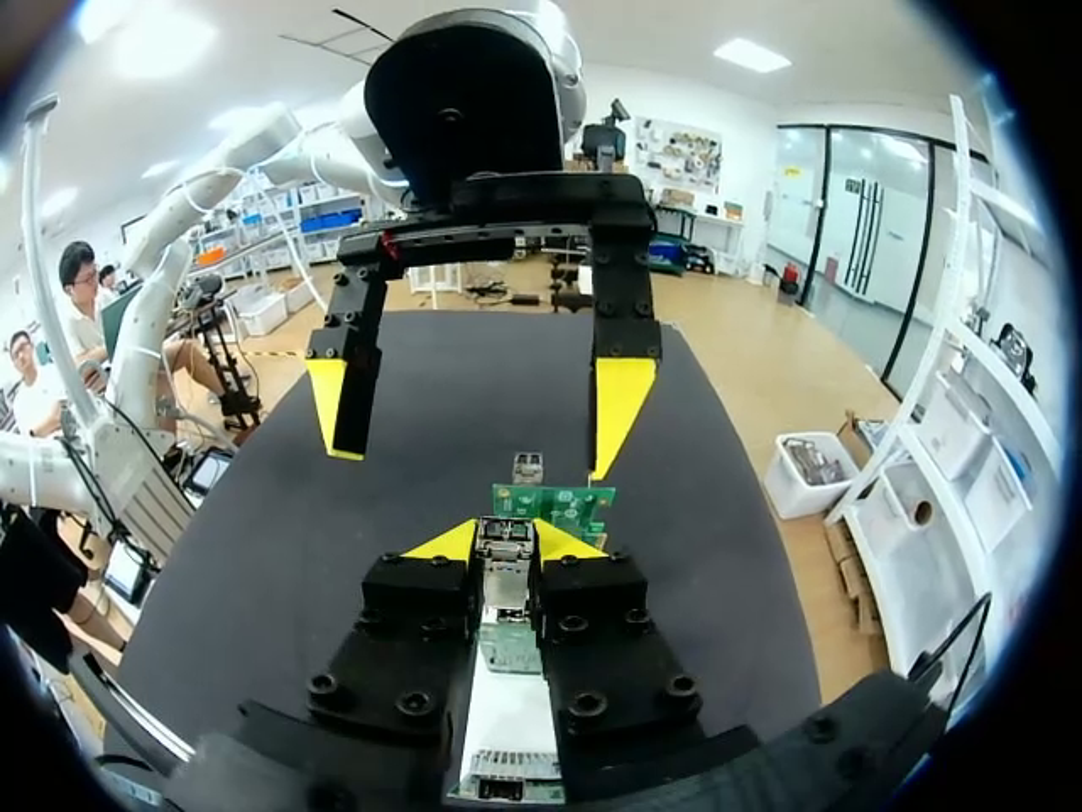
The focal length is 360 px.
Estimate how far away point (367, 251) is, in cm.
13.8
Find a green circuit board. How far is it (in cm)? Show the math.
Position in the image: (568, 508)
Edges: (495, 514), (596, 517)
Span in the image = sqrt((596 - 495)^2 + (517 - 514)^2) = 101 px
Physical span ≈ 5.8 cm
Distance = focal length * physical span / span in the image = 360 * 5.8 / 101 = 20.7 cm
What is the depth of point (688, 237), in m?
3.375
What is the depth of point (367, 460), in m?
0.387
